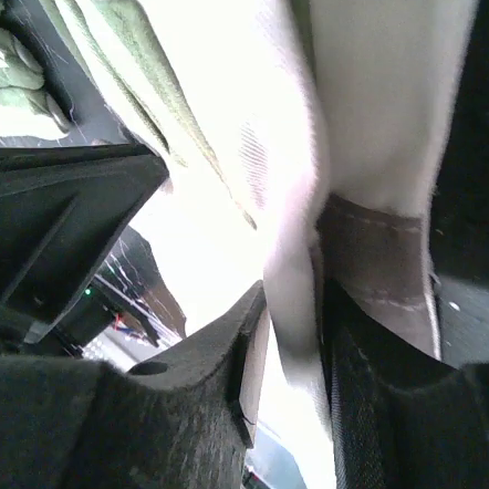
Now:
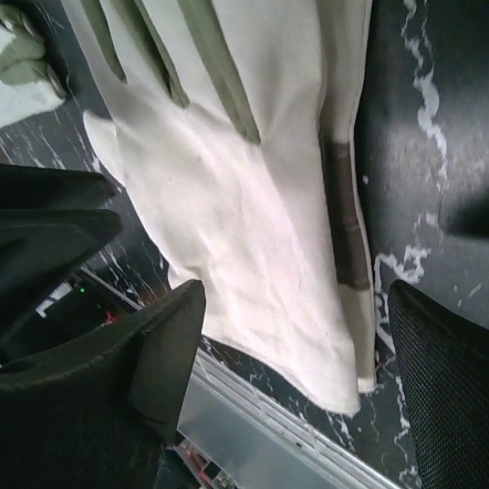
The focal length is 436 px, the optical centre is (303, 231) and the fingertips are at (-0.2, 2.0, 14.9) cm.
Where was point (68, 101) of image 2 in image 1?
[71, 130]
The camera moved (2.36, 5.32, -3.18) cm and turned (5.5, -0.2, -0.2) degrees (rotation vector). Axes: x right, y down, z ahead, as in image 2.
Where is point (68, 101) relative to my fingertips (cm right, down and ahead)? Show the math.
Same point in image 1: (71, 130)
Lens distortion: small
Without the rotation = (71, 130) rotated by (-5.5, 0.2, 0.2) degrees = (77, 173)
Parallax in y = 173 − 101 = 72 px
Pixels from centre = 173 − 231 = -58 px
Depth = (focal length × move down − pixels from centre × move ahead) ÷ parallax = (436 × 5.32 − (-58) × (-3.18)) ÷ 72 = (2319.52 − 184.44) ÷ 72 = 2135.08 ÷ 72 = 29.7 cm
Right of the camera ≈ -16.3 cm
Down from the camera ≈ -9.0 cm
From the fingertips = (right, down, depth) − fingertips = (-16.3, -9.0, 29.7) − (-0.2, 2.0, 14.9) = (-16.1, -11.0, 14.8) cm
Between the fingers? no
